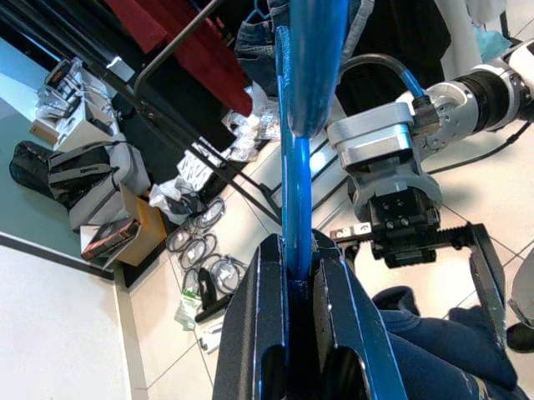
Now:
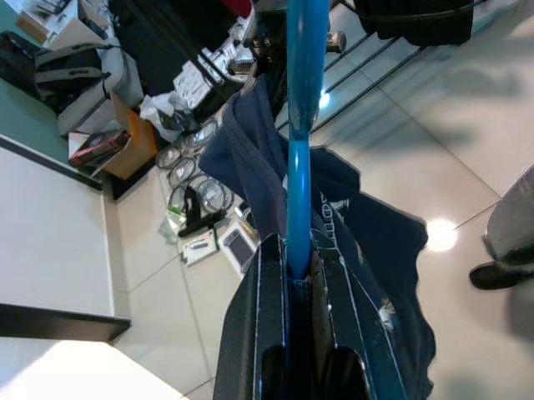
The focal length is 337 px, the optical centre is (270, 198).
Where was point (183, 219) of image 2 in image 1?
[198, 303]
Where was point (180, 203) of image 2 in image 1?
[194, 286]
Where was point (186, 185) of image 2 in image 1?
[199, 267]
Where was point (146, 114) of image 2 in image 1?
[155, 202]
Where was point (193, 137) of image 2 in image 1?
[201, 217]
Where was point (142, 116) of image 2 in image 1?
[151, 204]
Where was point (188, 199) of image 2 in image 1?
[203, 281]
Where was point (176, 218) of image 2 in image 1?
[191, 302]
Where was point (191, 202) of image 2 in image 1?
[206, 285]
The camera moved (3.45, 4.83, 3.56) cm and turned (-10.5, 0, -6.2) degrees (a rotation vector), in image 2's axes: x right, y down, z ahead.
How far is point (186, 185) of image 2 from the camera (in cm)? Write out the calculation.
Match in image 1: (199, 267)
Lens distortion: small
Corrected for the turn = (199, 267) rotated by (10.5, 0, 6.2) degrees = (197, 197)
Shift in y = 197 - 185 = 12 px
Pixels from centre = 197 - 198 = -1 px
Depth = (focal length * move down - pixels from centre * move ahead) / shift = (337 * 4.83 - (-1) * 3.56) / 12 = (1627.71 - (-3.56)) / 12 = 1631.27 / 12 = 135.9 cm
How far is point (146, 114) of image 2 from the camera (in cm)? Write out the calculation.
Match in image 1: (155, 202)
Lens distortion: small
Corrected for the turn = (155, 202) rotated by (10.5, 0, 6.2) degrees = (157, 127)
Shift in y = 127 - 114 = 13 px
Pixels from centre = 127 - 198 = -71 px
Depth = (focal length * move down - pixels from centre * move ahead) / shift = (337 * 4.83 - (-71) * 3.56) / 13 = (1627.71 - (-252.76)) / 13 = 1880.47 / 13 = 144.7 cm
